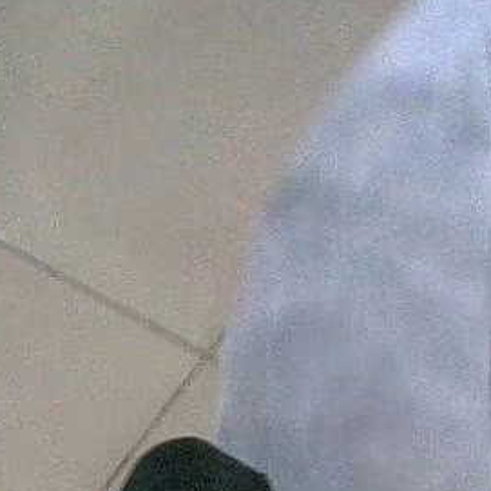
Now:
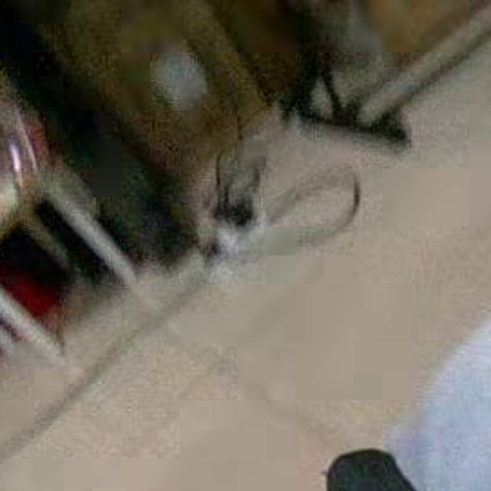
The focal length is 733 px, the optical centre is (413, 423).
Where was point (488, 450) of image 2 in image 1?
moved
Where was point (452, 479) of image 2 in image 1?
moved
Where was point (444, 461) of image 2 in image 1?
moved
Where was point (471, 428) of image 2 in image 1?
moved
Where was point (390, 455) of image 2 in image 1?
on the gripper
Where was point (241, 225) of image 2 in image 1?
out of view
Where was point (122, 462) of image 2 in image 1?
out of view
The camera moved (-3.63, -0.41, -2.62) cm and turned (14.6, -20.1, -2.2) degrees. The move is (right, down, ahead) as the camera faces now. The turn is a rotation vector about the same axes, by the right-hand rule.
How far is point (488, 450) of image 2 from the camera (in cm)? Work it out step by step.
In image 1: it moved, so can't triangulate
Depth by eye ≈ 6.7 cm
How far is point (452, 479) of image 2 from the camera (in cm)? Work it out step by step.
In image 1: it moved, so can't triangulate
Depth by eye ≈ 6.9 cm
